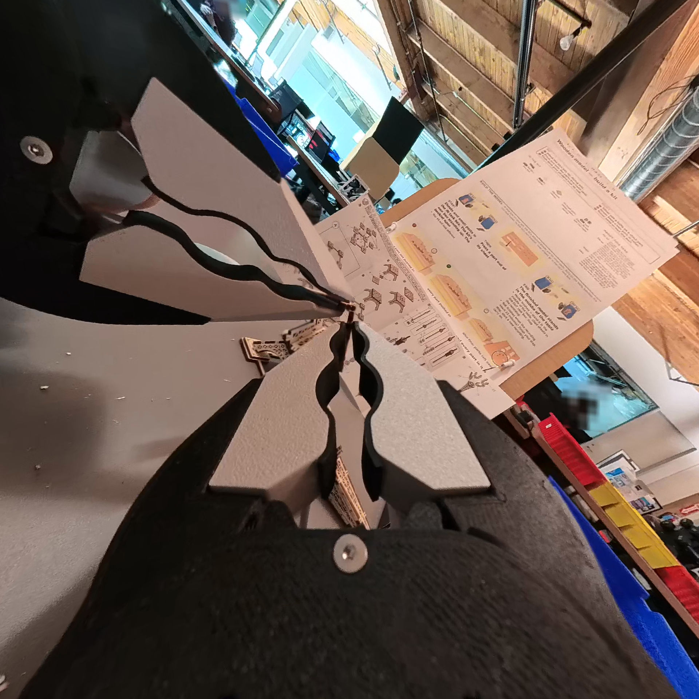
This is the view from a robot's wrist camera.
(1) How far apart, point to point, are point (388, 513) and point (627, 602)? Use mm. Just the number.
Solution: 476
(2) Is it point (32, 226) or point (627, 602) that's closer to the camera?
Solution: point (32, 226)
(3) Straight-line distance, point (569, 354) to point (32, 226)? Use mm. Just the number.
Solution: 514
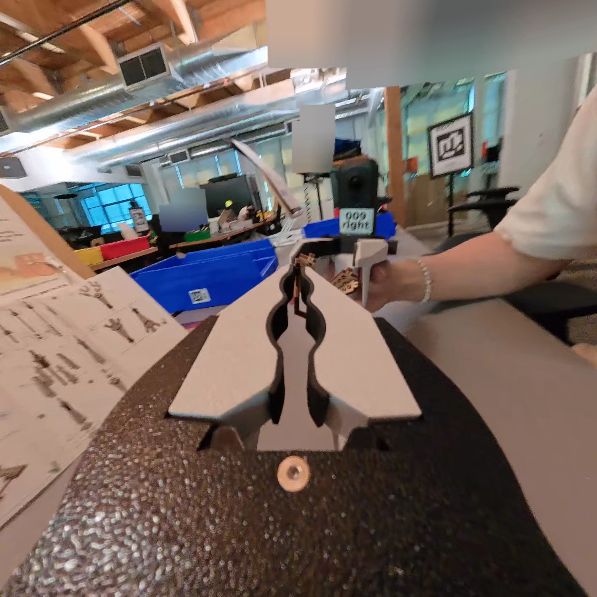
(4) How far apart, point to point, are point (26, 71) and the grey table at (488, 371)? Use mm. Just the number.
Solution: 6152
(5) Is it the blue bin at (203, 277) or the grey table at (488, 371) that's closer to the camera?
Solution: grey table
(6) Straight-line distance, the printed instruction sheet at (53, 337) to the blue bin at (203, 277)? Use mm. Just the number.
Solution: 287
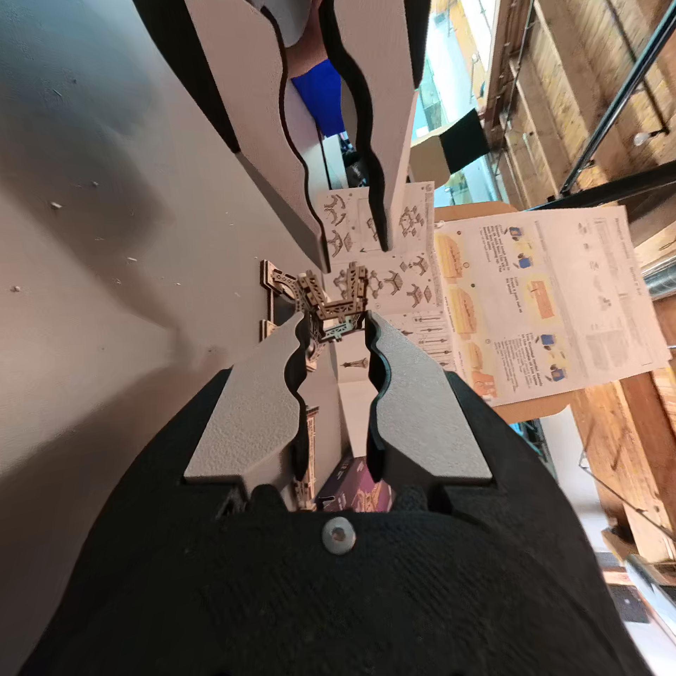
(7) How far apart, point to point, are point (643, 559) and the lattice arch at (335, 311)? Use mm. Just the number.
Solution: 7067
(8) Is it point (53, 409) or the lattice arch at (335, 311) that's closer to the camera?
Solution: point (53, 409)
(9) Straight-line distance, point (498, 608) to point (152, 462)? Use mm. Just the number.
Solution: 71
